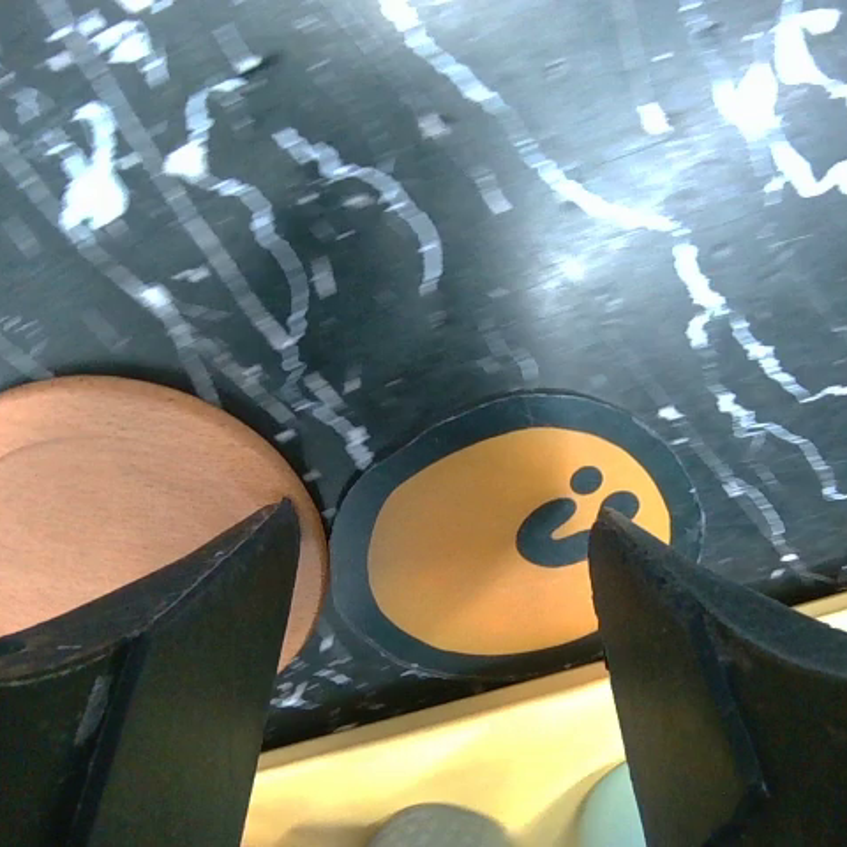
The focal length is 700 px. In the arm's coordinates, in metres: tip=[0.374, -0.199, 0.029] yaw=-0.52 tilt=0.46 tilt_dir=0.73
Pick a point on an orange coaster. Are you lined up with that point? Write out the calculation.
Orange coaster: at (505, 547)
Where the gripper would land: (432, 489)
Error right in the picture: about 0.017 m
Error up in the picture: about -0.018 m
Picture right, in the arm's axes = (cos(yaw), sin(yaw)) = (cos(-0.52), sin(-0.52)) = (0.868, -0.497)
Picture up, in the arm's axes = (-sin(yaw), cos(yaw)) = (0.497, 0.868)
Move = error right * picture right + error up * picture up = 0.017 * (0.868, -0.497) + (-0.018) * (0.497, 0.868) = (0.006, -0.024) m
Goal = tip + move = (0.374, -0.199) + (0.006, -0.024) = (0.380, -0.223) m
Length of the move = sqrt(0.006^2 + (-0.024)^2) = 0.025 m
Lined up (within 0.02 m)? 0.025 >= 0.02, so no
